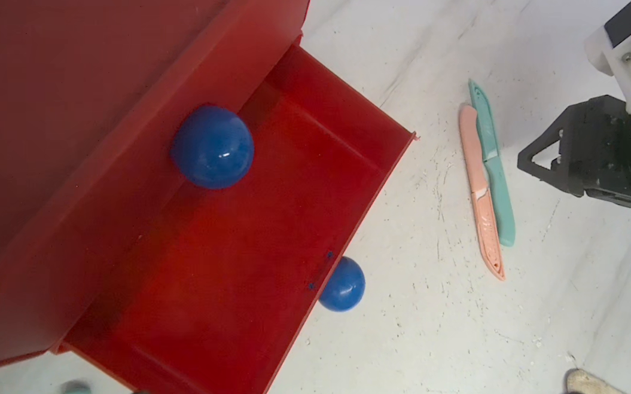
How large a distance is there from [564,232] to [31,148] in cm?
45.0

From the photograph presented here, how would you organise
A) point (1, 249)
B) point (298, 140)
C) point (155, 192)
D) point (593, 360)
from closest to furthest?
point (1, 249)
point (155, 192)
point (298, 140)
point (593, 360)

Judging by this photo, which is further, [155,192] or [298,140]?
[298,140]

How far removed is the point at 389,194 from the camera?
1.246ft

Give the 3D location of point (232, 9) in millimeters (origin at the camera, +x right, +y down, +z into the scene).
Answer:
(-28, -61, 142)

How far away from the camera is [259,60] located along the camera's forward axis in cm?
19.1

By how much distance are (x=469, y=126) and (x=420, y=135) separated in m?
0.057

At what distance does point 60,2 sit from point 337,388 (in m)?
0.300

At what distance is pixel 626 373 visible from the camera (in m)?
0.379

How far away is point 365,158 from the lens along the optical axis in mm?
279

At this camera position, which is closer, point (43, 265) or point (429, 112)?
point (43, 265)

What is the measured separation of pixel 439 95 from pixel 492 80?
0.074 meters

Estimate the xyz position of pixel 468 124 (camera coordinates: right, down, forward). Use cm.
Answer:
(16.3, -7.2, 40.8)

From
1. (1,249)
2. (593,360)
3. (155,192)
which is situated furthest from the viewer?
(593,360)

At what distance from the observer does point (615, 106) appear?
27.4cm

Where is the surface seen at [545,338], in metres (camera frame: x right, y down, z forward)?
(0.225, 0.129, 0.372)

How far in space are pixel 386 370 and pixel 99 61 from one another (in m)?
0.302

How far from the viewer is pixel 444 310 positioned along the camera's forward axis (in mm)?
362

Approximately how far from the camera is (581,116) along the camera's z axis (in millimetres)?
286

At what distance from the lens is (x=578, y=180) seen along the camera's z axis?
0.288m

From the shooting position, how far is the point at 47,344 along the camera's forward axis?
0.167m

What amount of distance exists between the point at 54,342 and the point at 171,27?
124mm

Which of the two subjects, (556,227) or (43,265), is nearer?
(43,265)
